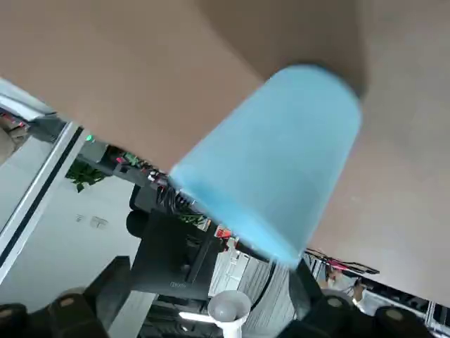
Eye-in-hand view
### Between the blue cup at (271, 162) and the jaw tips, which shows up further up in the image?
The blue cup at (271, 162).

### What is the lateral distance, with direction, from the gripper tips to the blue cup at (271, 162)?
Right: 2.7 centimeters.

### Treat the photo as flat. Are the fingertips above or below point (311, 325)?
Above.

